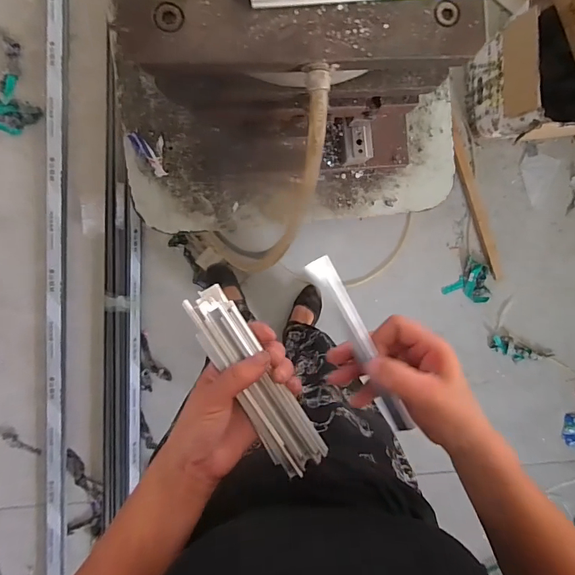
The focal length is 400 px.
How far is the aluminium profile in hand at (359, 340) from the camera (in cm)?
33.3
